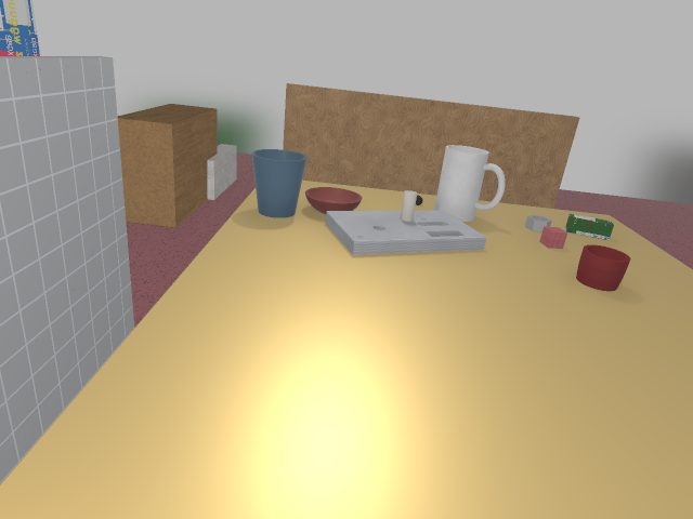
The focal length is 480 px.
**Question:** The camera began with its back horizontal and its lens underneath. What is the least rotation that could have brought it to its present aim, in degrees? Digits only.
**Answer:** 67

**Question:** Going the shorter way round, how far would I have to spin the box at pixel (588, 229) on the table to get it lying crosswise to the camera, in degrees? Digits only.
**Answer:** 20

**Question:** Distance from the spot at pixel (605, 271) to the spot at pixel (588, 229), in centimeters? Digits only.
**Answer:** 22

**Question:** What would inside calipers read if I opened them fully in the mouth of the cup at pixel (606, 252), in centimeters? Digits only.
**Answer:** 4

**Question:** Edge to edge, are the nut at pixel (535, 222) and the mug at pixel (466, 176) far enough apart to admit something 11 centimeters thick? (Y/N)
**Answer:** N.

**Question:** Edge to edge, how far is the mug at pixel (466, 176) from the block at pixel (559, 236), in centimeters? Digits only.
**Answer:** 8

